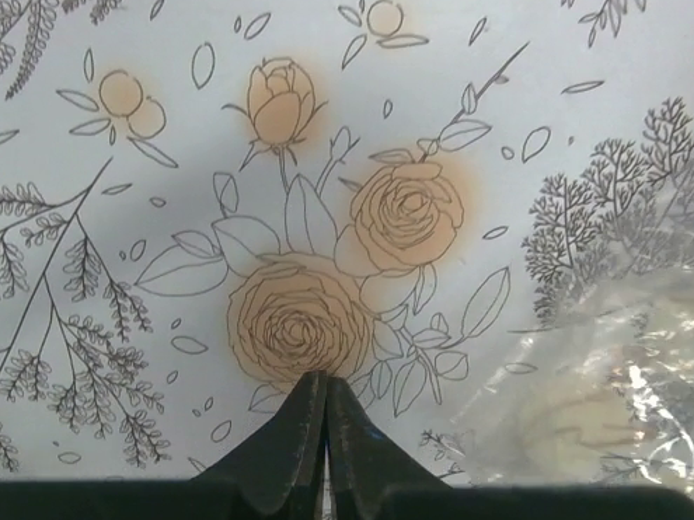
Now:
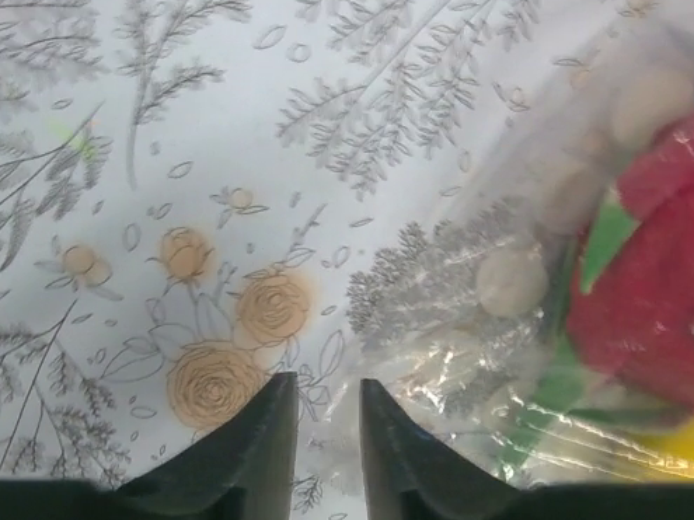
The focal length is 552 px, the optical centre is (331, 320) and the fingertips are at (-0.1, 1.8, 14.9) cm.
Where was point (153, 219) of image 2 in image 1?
[240, 38]
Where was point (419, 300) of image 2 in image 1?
[651, 238]
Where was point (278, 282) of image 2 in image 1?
[423, 173]
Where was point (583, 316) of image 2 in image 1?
out of view
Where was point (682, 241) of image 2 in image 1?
out of view
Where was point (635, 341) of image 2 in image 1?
out of view
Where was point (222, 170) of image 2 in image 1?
out of view
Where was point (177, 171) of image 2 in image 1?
out of view
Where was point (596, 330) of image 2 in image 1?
out of view
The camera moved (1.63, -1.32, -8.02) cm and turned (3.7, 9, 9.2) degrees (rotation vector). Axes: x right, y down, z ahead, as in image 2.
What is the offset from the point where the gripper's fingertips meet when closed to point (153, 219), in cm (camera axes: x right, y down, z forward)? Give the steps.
Same point in image 1: (240, 38)
Lens distortion: small
Without the rotation = (240, 38) rotated by (-3.7, -9, -9.2) degrees = (110, 95)
Disparity in y = 95 - 219 = -124 px
Pixels from centre = 95 - 320 = -225 px
Depth = (focal length * move down - pixels from centre * move ahead) / disparity = (552 * (-1.32) - (-225) * (-8.02)) / (-124) = (-728.64 - 1804.5) / (-124) = -2533.14 / (-124) = 20.4 cm
Right of the camera = (x - centre x) * depth / focal length = (153 - 331) * 20.4 / 552 = -6.6 cm
Down from the camera = (y - centre y) * depth / focal length = (219 - 320) * 20.4 / 552 = -3.7 cm
Offset = (right, down, depth) - fingertips = (-6.6, -3.7, 20.4) - (-0.1, 1.8, 14.9) = (-6.5, -5.5, 5.5) cm
Between the fingers? no
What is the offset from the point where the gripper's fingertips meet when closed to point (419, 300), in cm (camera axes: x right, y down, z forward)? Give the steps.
Same point in image 1: (651, 238)
Lens distortion: small
Without the rotation = (651, 238) rotated by (-3.7, -9, -9.2) degrees = (529, 239)
Disparity in x = 529 - 419 = 110 px
Pixels from centre = 529 - 331 = 198 px
Depth = (focal length * move right - pixels from centre * move ahead) / disparity = (552 * 1.63 - 198 * (-8.02)) / 110 = (899.76 - (-1587.96)) / 110 = 2487.72 / 110 = 22.6 cm
Right of the camera = (x - centre x) * depth / focal length = (419 - 331) * 22.6 / 552 = 3.6 cm
Down from the camera = (y - centre y) * depth / focal length = (300 - 320) * 22.6 / 552 = -0.8 cm
Offset = (right, down, depth) - fingertips = (3.6, -0.8, 22.6) - (-0.1, 1.8, 14.9) = (3.7, -2.6, 7.7) cm
Between the fingers? no
